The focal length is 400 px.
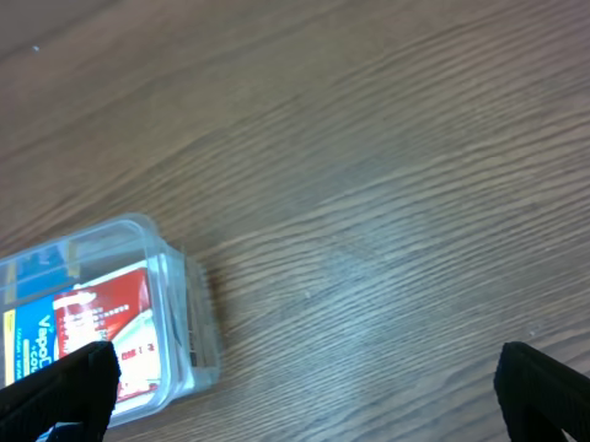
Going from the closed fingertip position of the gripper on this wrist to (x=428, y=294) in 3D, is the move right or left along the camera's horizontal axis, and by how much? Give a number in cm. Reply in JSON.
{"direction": "right", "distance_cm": 10.4}

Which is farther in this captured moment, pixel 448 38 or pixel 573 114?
pixel 448 38

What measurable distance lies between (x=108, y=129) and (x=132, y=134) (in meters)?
0.034

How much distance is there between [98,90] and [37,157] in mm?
106

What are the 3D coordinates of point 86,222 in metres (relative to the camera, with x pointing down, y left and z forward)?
(0.002, 0.217, 0.417)

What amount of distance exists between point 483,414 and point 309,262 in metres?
0.171

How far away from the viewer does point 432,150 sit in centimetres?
34.9

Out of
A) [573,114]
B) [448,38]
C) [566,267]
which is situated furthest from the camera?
[448,38]

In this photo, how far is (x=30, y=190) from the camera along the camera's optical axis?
450 mm

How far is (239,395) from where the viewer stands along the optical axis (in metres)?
0.323

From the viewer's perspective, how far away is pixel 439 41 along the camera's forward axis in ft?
1.254

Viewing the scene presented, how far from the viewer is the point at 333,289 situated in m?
0.332

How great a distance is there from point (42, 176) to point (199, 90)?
0.205 meters

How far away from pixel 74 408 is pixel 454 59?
0.399 meters

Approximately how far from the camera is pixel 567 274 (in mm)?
292

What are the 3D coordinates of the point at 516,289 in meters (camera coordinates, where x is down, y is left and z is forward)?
(0.052, -0.168, 0.298)

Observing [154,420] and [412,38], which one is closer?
[154,420]

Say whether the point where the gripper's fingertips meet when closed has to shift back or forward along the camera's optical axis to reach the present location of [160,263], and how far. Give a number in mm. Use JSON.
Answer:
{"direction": "forward", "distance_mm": 179}

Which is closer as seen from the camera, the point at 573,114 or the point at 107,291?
the point at 107,291

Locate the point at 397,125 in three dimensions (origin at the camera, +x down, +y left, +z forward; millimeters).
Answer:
(-88, -94, 365)

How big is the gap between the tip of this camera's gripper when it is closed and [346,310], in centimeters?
23.6

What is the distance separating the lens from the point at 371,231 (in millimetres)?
339

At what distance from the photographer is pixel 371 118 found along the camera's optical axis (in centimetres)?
37.4

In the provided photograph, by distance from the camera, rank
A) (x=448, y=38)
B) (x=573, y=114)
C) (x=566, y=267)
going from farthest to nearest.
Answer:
(x=448, y=38)
(x=573, y=114)
(x=566, y=267)

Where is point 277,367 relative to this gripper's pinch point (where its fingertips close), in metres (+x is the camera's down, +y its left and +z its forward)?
(0.084, 0.016, 0.228)

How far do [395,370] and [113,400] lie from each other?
0.247 m

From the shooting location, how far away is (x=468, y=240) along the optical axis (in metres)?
0.318
